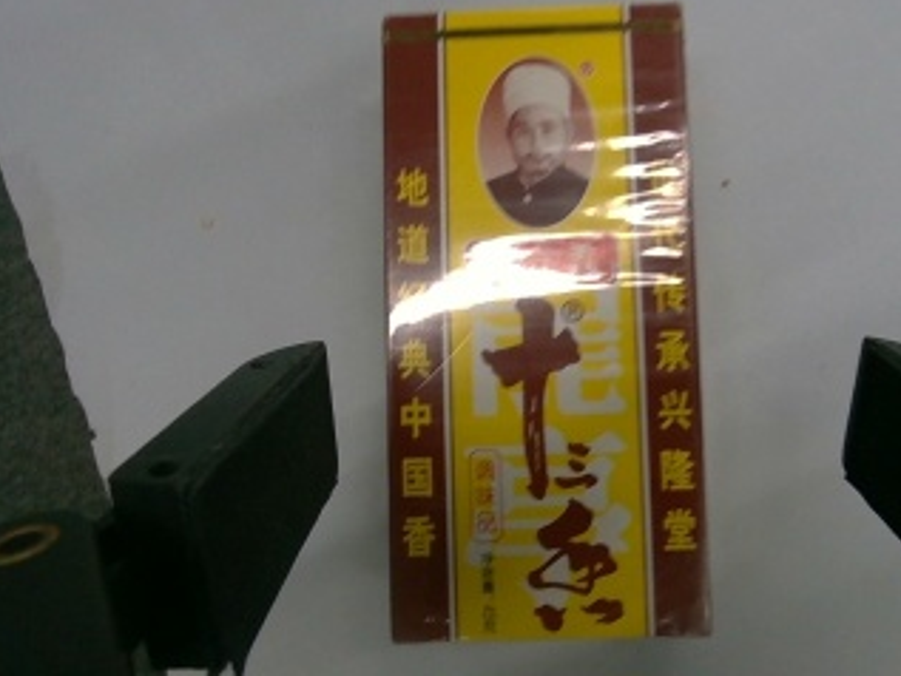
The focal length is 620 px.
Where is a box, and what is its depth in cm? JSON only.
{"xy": [549, 529], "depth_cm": 11.3}
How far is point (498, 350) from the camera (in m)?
0.116
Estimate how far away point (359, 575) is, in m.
0.139
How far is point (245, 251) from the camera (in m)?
0.144
